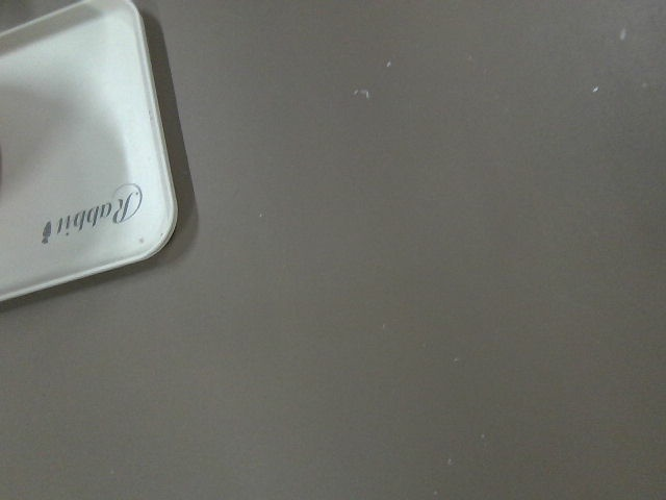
Determine whether point (494, 136) is located at a distance greater than 60 centimetres from the camera.
Answer: No.
Which of these is closer to the viewer: point (554, 355) or point (233, 323)?
Answer: Point (554, 355).
how far between point (554, 355) and point (349, 356)
Answer: 12.1 centimetres.
